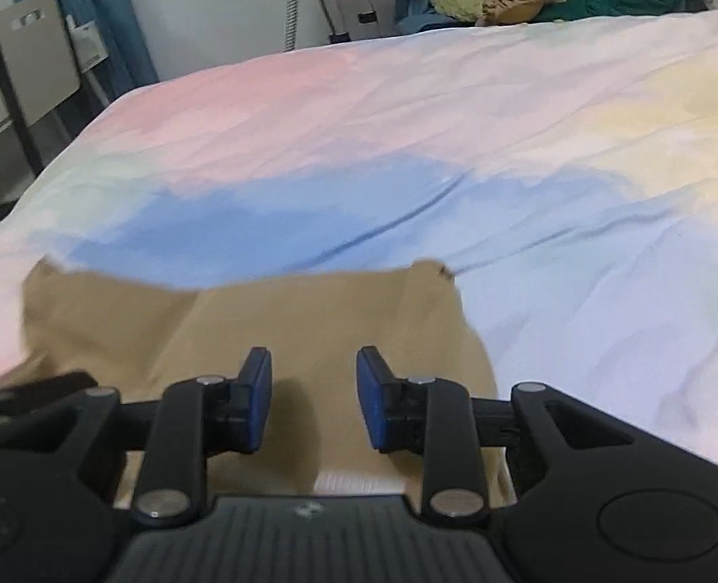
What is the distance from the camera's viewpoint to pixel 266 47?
5.323 ft

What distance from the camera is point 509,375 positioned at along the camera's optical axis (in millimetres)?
210

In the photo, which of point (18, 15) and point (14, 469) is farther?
point (18, 15)

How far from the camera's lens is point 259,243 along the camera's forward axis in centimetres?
32.5

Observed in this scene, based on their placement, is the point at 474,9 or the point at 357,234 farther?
the point at 474,9

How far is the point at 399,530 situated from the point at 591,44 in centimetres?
51.3

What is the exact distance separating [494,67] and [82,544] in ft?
1.606

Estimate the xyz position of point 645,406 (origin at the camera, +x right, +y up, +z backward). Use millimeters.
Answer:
(119, -50, -181)

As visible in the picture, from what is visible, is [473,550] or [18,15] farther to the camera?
[18,15]

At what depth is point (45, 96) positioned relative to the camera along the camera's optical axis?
3.917 ft

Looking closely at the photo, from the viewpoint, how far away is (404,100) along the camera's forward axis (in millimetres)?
433

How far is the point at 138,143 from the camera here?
1.726 ft

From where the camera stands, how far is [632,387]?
0.188m

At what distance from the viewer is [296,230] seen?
0.325 m

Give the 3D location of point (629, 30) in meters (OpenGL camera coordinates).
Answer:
(0.294, 0.262, -0.421)

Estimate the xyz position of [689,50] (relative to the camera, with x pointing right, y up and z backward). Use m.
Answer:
(0.334, 0.223, -0.374)

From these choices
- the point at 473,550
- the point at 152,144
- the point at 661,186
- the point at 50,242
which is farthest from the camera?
the point at 152,144

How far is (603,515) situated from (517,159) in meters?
0.300

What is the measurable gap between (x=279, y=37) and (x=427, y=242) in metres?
1.586

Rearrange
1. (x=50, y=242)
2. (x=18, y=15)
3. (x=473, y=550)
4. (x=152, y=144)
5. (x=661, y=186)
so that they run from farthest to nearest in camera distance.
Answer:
(x=18, y=15) > (x=152, y=144) > (x=50, y=242) > (x=661, y=186) > (x=473, y=550)

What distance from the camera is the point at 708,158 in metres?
0.276

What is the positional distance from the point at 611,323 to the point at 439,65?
355 mm

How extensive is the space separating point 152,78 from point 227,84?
4.678 ft
